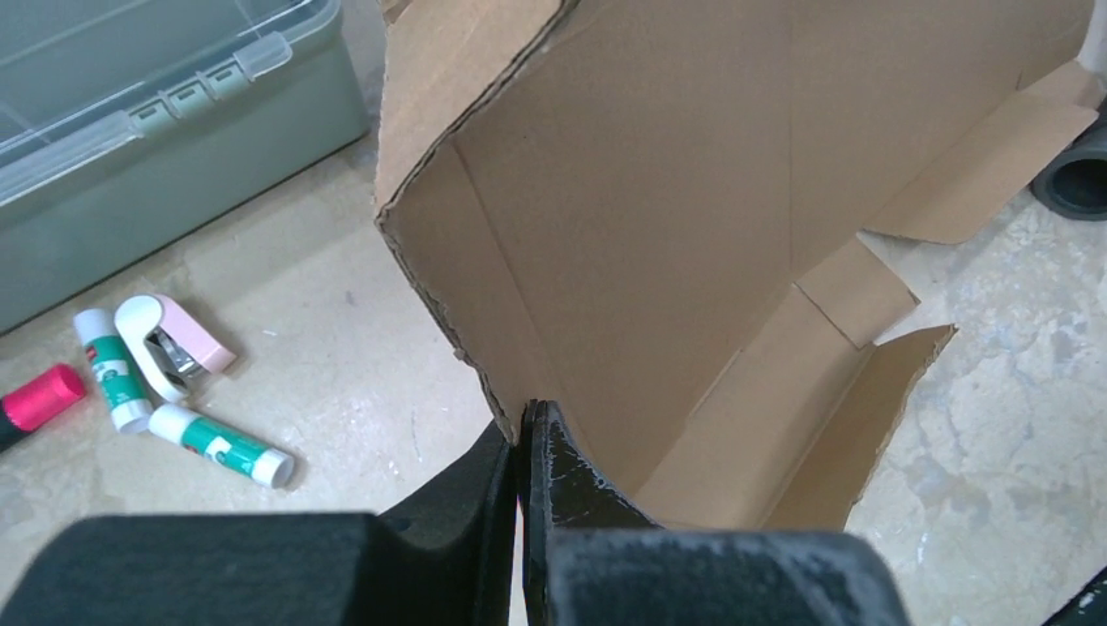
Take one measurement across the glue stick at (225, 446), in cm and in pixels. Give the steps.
True span ≈ 8.6 cm
Opposite edges: (154, 413), (290, 476)
Span in the image = sqrt((290 - 154)^2 + (476 - 413)^2) = 150 px
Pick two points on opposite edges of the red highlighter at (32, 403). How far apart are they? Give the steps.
True span ≈ 2.4 cm
Opposite edges: (21, 387), (45, 422)
Span in the image = sqrt((45 - 21)^2 + (422 - 387)^2) = 42 px
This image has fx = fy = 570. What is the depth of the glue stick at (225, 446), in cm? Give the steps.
Distance from the camera = focal length * true span / span in the image = 570 * 8.6 / 150 = 32.7 cm
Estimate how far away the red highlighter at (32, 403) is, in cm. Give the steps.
Distance from the camera = focal length * true span / span in the image = 570 * 2.4 / 42 = 32.6 cm
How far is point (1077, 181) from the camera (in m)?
0.37
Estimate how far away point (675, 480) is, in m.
0.31
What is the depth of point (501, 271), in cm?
15.4
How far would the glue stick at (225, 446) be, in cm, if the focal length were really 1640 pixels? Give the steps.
Distance from the camera = focal length * true span / span in the image = 1640 * 8.6 / 150 = 94.0 cm
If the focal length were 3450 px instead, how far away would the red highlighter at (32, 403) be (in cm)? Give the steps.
Distance from the camera = focal length * true span / span in the image = 3450 * 2.4 / 42 = 197.1 cm
